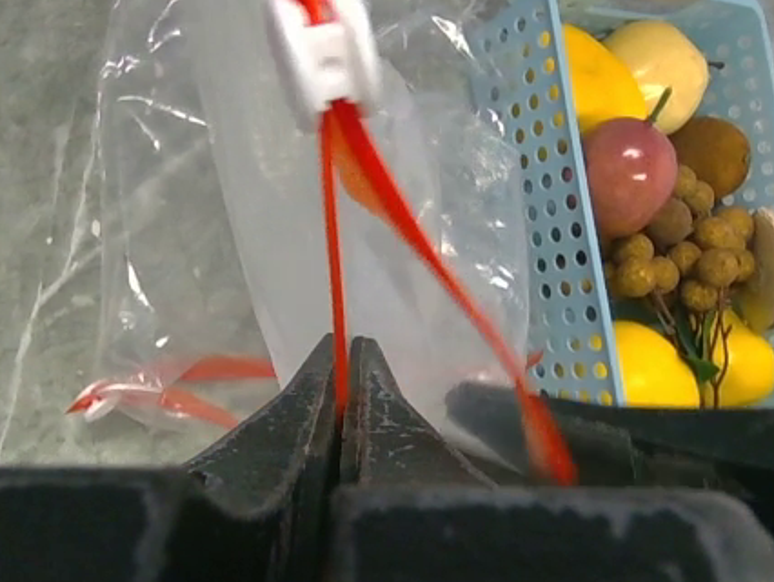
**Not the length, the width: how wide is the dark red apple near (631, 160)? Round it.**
approximately 0.05 m

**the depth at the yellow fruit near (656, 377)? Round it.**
approximately 0.38 m

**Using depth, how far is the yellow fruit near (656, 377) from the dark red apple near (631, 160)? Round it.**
approximately 0.12 m

